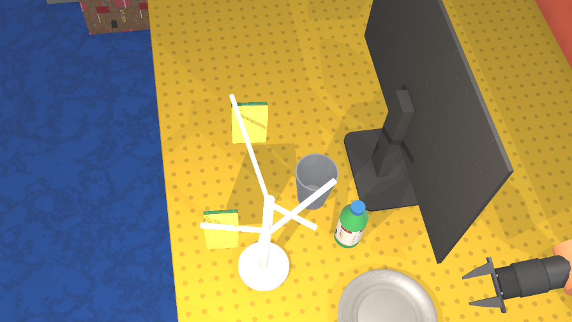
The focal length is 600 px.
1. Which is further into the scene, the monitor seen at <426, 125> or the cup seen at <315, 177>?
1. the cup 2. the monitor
1
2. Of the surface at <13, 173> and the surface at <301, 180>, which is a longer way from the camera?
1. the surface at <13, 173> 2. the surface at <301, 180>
1
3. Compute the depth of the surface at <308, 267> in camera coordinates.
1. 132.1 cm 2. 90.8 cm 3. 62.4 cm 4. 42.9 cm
1
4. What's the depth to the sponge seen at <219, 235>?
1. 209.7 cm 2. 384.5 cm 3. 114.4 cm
3
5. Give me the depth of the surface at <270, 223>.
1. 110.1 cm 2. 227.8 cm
1
